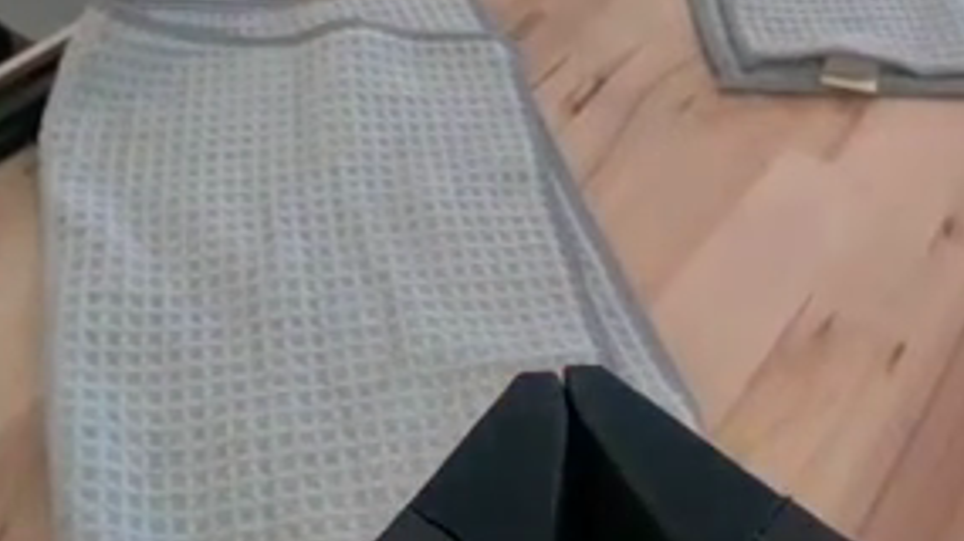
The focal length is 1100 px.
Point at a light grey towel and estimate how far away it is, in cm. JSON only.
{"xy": [326, 251], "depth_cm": 40.3}
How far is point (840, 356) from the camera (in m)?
0.396
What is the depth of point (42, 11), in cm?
178.2
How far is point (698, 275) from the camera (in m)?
0.414
